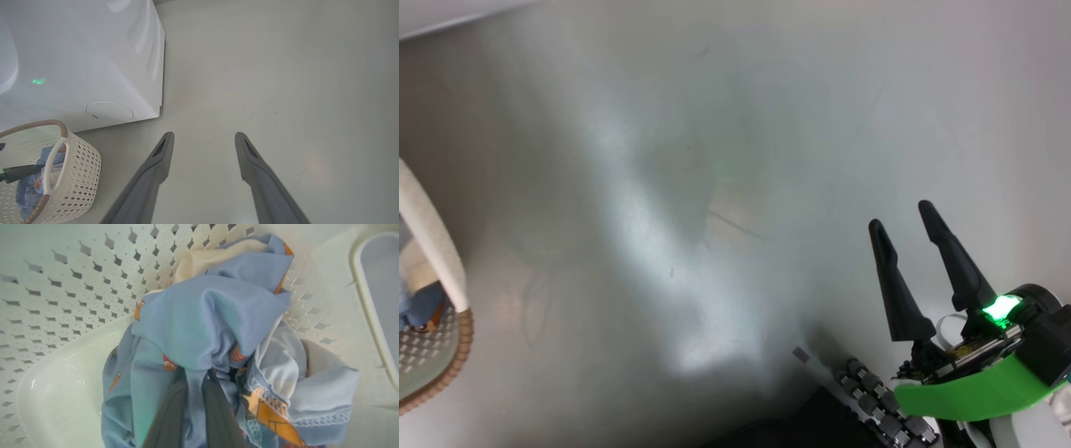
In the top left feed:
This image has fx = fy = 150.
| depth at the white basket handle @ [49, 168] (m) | 0.259 |
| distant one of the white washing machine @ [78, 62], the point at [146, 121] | point at [146, 121] |
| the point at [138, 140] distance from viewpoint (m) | 0.431 |
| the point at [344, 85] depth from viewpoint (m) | 0.398 |
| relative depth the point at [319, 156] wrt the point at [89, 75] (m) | 0.048 |
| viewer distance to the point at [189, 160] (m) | 0.375 |
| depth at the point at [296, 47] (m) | 0.498 |
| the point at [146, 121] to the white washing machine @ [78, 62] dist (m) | 0.239 |
